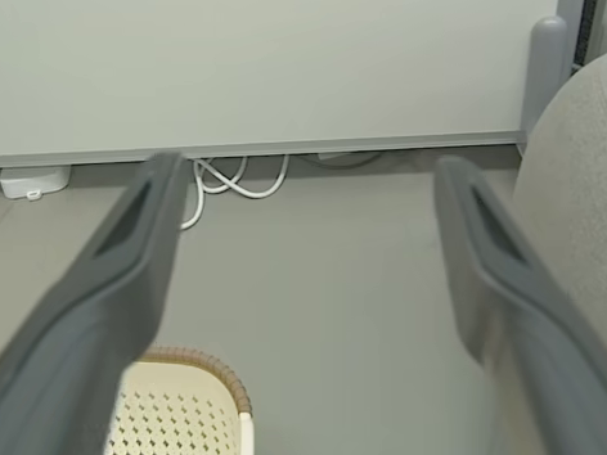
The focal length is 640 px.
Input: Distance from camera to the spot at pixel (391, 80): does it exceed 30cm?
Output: yes
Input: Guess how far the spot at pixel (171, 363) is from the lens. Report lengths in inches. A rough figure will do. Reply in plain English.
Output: The spot at pixel (171, 363) is at a depth of 20in.
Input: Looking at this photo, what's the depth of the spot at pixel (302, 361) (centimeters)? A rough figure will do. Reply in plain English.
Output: In camera coordinates, the spot at pixel (302, 361) has a depth of 69cm.
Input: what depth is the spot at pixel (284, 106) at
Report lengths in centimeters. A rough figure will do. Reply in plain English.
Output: Looking through the camera, the spot at pixel (284, 106) is about 80cm away.
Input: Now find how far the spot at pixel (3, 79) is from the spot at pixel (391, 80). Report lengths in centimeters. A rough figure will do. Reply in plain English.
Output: The Euclidean distance from the spot at pixel (391, 80) to the spot at pixel (3, 79) measures 49cm.
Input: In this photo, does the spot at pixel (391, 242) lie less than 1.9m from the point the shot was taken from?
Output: yes
